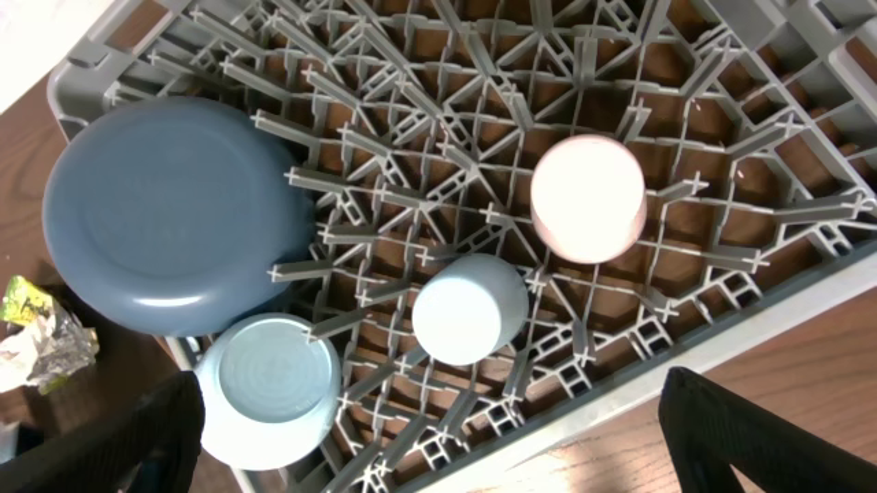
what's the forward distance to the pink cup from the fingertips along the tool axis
15.5 cm.

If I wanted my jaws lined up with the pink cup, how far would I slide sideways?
Right: 8.1 cm.

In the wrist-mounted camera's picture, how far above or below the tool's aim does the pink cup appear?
Up: 0.2 cm.

